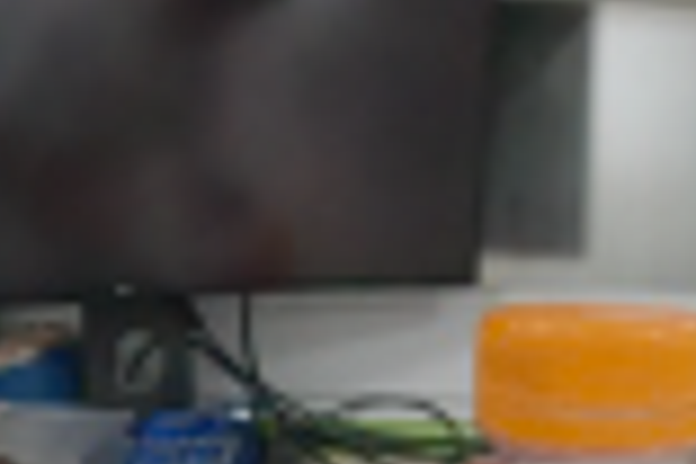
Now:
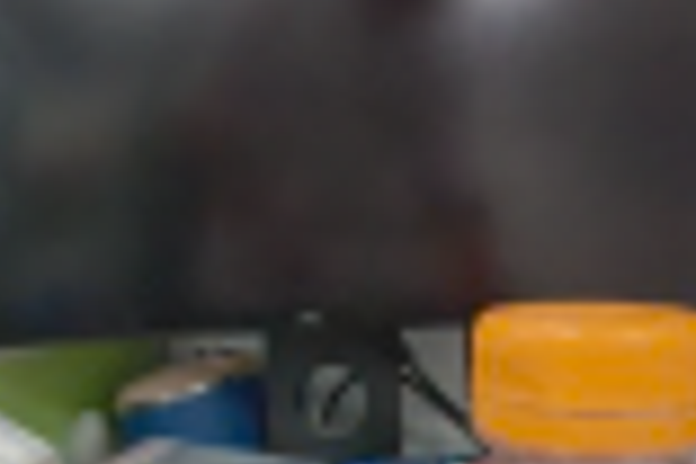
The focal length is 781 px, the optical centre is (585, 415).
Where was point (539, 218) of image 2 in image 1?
[307, 204]
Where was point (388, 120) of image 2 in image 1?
[190, 125]
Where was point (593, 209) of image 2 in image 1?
[349, 197]
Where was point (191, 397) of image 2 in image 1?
[21, 362]
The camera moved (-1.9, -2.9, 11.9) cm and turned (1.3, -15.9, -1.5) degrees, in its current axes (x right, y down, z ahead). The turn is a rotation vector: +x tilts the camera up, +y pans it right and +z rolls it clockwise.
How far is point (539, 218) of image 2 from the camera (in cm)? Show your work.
Same point in image 1: (307, 204)
Lens distortion: too large to triangulate
Estimated depth ≈ 46.2 cm
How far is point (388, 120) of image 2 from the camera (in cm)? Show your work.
Same point in image 1: (190, 125)
Lens distortion: too large to triangulate
Estimated depth ≈ 43.3 cm
